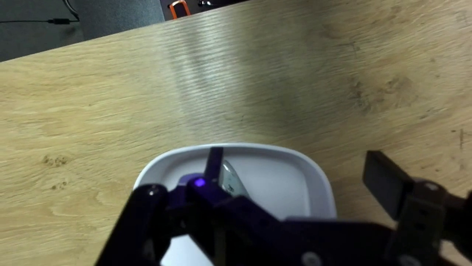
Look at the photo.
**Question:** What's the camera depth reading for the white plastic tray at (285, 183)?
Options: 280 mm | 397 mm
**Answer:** 280 mm

